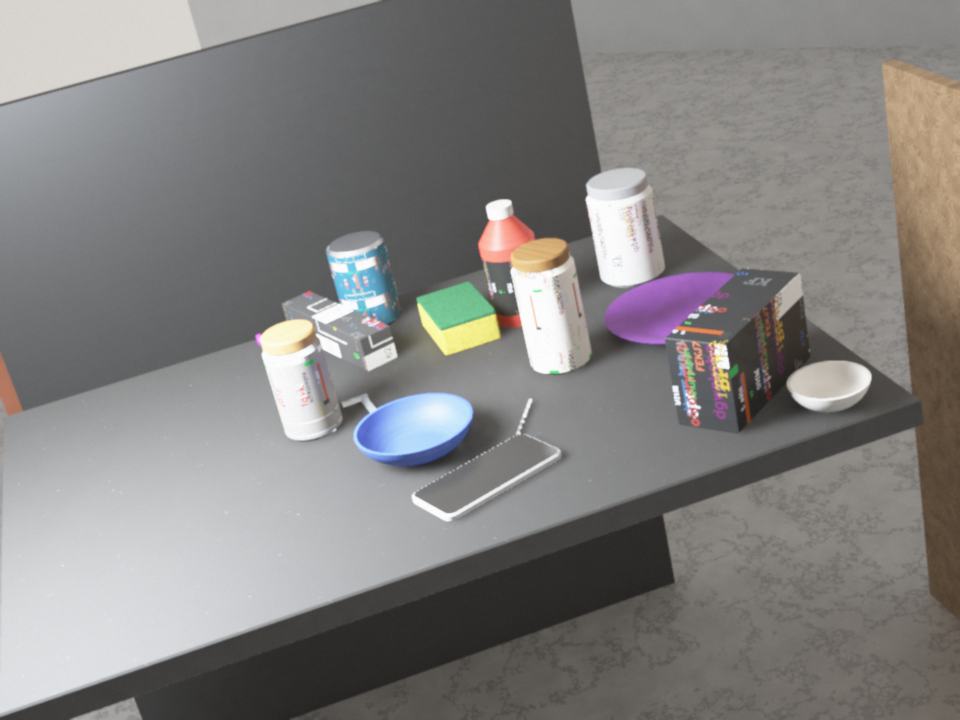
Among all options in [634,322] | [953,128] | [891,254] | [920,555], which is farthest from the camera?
[891,254]

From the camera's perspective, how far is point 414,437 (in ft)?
5.22

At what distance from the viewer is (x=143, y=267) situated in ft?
7.01

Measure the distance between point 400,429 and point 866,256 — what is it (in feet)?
7.64

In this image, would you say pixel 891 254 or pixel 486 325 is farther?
pixel 891 254

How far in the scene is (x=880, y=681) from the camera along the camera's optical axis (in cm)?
227.7

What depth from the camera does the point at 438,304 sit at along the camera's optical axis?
181.4 cm

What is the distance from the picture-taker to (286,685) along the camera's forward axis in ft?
8.09

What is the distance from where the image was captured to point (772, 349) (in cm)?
150.5

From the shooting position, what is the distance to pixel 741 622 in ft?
8.12

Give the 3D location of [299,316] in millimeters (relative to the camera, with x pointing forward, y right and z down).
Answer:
(1880, -229, -55)

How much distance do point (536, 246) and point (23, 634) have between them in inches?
26.35

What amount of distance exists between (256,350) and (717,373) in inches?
27.19

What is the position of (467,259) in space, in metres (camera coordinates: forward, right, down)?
(2.275, -0.019, -0.154)

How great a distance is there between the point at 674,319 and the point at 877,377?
0.28 meters

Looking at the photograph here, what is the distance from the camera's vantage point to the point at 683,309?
68.50 inches

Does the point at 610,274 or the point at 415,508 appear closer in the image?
the point at 415,508
